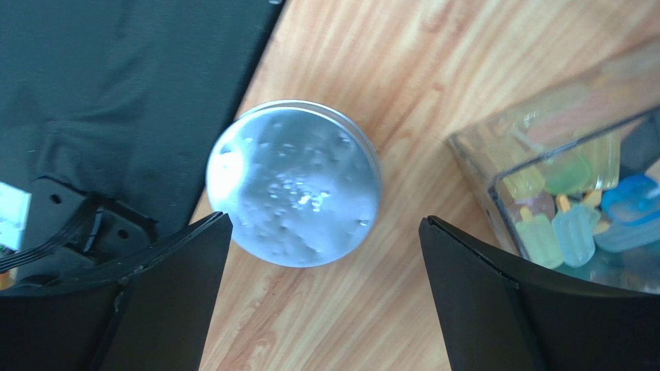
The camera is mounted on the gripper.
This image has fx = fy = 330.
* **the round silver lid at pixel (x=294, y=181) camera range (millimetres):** 159
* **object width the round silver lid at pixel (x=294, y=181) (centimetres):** 9
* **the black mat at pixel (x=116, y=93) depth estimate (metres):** 0.16
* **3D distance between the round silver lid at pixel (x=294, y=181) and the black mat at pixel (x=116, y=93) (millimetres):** 97
